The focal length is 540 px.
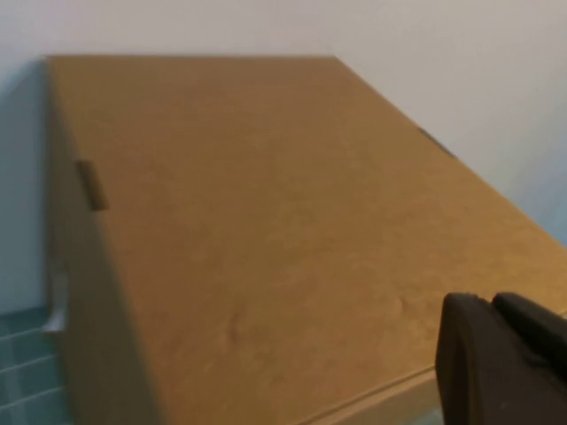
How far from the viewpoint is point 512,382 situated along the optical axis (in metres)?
0.079

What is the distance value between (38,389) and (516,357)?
504 mm

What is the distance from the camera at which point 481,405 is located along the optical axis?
0.236 ft

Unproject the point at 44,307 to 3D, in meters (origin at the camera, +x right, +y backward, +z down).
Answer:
(-0.244, -0.567, 0.092)

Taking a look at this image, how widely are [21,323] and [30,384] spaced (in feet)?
0.247

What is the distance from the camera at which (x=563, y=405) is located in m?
0.072

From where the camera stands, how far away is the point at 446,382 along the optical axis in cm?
11.1

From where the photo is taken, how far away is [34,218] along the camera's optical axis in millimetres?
486

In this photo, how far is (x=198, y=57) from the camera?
0.477 m

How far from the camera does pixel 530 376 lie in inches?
3.16

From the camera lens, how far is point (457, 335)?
0.336ft

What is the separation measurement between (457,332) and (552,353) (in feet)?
0.061

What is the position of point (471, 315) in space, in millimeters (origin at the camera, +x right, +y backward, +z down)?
(36, -101, 18)

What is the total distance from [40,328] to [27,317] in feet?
0.069

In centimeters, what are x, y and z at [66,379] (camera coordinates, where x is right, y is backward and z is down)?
(-18.8, -48.4, 14.3)

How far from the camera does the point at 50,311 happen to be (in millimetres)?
549
